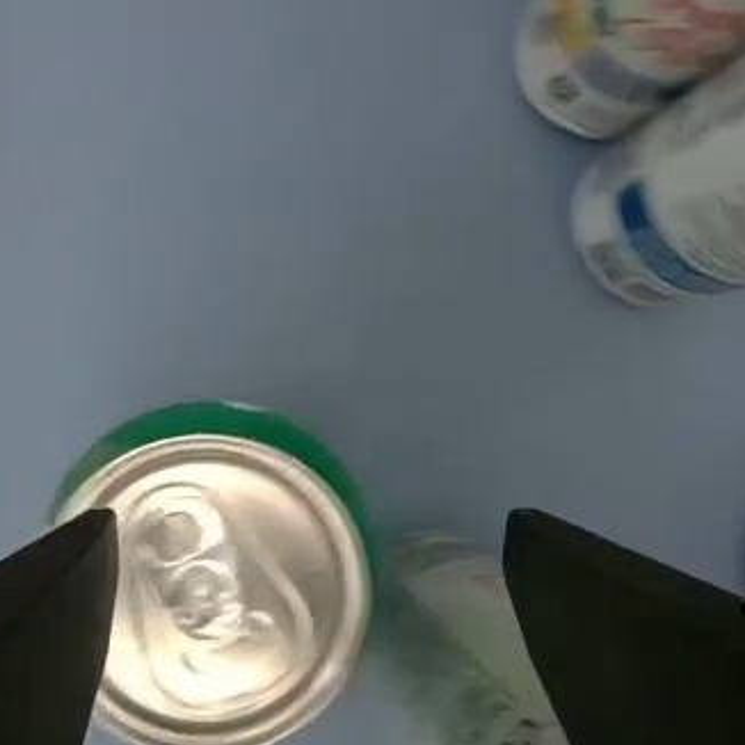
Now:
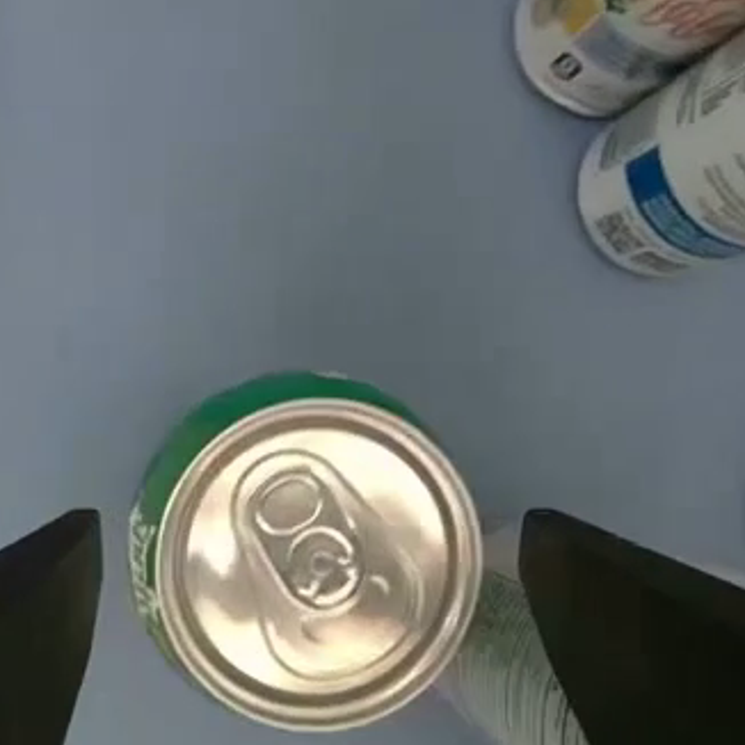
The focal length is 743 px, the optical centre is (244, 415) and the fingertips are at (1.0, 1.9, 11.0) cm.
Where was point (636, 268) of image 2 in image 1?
[628, 298]
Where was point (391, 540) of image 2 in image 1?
[277, 577]
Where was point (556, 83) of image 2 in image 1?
[554, 105]
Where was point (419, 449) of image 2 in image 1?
[310, 488]
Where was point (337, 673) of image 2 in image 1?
[219, 703]
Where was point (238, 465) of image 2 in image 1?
[130, 493]
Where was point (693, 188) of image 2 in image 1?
[678, 222]
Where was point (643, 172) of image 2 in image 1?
[630, 203]
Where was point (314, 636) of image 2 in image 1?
[194, 666]
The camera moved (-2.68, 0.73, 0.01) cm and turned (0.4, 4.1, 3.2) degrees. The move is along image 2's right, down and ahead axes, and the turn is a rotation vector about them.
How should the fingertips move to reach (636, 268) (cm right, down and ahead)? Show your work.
Same point in image 1: (628, 298)
Lens distortion: small
Corrected for the turn = (628, 298) rotated by (-0.4, -4.1, -3.2) degrees = (556, 288)
Parallax in x = 556 − 636 = -80 px
Pixels from centre = 556 − 244 = 312 px
Depth = (focal length × move right − pixels from centre × move ahead) ÷ parallax = (743 × (-2.68) − 312 × 0.01) ÷ (-80) = (-1991.24 − 3.12) ÷ (-80) = -1994.36 ÷ (-80) = 24.9 cm
Right of the camera ≈ 13.3 cm
Down from the camera ≈ -5.0 cm
From the fingertips = (right, down, depth) − fingertips = (13.3, -5.0, 24.9) − (1.0, 1.9, 11.0) = (12.3, -6.9, 13.9) cm
Would the fingertips close on that exact spot? no
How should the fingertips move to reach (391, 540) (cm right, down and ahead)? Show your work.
Same point in image 1: (277, 577)
Lens distortion: small
Corrected for the turn = (277, 577) rotated by (-0.4, -4.1, -3.2) degrees = (233, 582)
Parallax in x = 233 − 391 = -158 px
Pixels from centre = 233 − 244 = -11 px
Depth = (focal length × move right − pixels from centre × move ahead) ÷ parallax = (743 × (-2.68) − (-11) × 0.01) ÷ (-158) = (-1991.24 − (-0.11)) ÷ (-158) = -1991.13 ÷ (-158) = 12.6 cm
Right of the camera = (x − centre x) × depth ÷ focal length = (391 − 244) × 12.6 ÷ 743 = 2.5 cm
Down from the camera = (y − centre y) × depth ÷ focal length = (540 − 415) × 12.6 ÷ 743 = 2.1 cm
From the fingertips = (right, down, depth) − fingertips = (2.5, 2.1, 12.6) − (1.0, 1.9, 11.0) = (1.5, 0.2, 1.6) cm
Would the fingertips close on that exact spot? maybe
